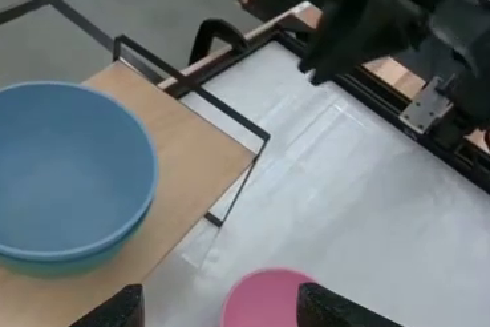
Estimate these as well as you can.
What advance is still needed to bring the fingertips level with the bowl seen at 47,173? That'd be 22.5 centimeters.
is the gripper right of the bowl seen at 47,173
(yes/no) yes
